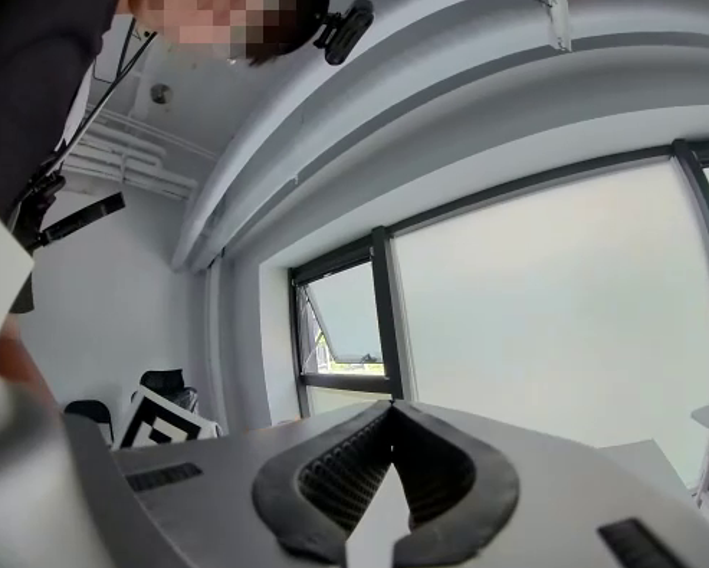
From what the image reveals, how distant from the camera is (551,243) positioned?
2.270 feet

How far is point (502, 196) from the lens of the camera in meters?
0.814

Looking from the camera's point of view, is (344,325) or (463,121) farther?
(344,325)

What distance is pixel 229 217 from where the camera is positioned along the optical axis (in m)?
1.314

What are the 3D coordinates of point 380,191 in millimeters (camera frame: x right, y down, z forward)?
(105, -402, 904)

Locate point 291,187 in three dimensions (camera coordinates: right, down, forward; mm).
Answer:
(-366, -541, 1180)

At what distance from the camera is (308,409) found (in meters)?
1.574

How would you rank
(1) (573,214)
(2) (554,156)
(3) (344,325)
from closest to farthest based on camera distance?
(2) (554,156) → (1) (573,214) → (3) (344,325)

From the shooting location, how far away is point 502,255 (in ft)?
2.742

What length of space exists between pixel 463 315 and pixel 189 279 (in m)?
2.577

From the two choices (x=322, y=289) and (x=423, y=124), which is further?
(x=322, y=289)

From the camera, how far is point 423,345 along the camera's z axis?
41.75 inches

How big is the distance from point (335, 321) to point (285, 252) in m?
0.646

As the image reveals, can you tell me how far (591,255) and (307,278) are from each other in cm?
170.0

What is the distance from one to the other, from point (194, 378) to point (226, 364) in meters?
0.476

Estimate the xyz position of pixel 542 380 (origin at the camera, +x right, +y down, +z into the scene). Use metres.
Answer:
(0.782, 0.412, 0.662)

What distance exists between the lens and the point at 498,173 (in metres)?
0.724

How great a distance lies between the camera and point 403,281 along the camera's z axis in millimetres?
1176

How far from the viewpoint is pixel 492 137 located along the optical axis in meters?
0.591

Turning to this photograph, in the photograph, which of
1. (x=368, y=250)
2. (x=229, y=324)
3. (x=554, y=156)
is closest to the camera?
(x=554, y=156)

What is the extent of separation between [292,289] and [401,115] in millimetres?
1421

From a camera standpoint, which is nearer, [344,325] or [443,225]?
[443,225]

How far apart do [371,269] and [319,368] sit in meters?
0.971
